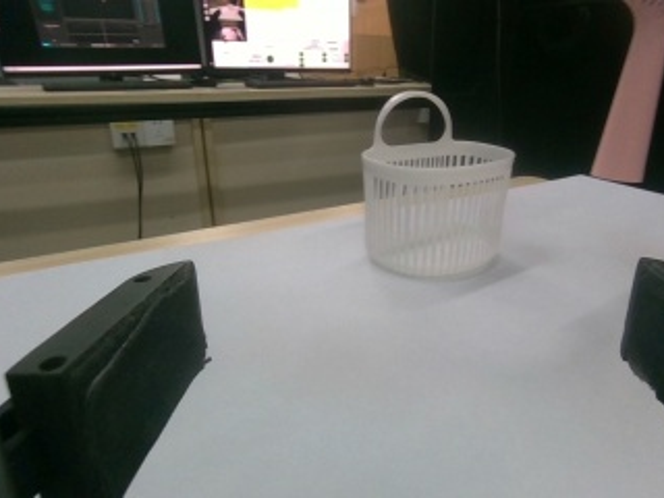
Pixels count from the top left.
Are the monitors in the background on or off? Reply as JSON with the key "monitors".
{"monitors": "on"}
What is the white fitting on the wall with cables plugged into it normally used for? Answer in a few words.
Supplying electrical power
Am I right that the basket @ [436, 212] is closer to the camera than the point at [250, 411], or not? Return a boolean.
False
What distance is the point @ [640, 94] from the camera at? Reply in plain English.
From where the picture was taken, the point @ [640, 94] is about 10.3 inches away.
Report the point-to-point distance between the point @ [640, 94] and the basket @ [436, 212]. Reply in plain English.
Measured in 3D, the distance from the point @ [640, 94] to the basket @ [436, 212] is 5.9 inches.
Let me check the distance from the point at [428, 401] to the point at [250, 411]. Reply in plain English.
The estimated distance from the point at [250, 411] to the point at [428, 401] is 3.7 inches.
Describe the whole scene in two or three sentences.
A white slotted plastic basket with a looped handle stands on a white tabletop, with dark gripper fingers at the left and right edges of the view. Behind it, two lit monitors sit on another desk, with a wall socket and hanging cables below them. A pink object is partly visible at the upper right.
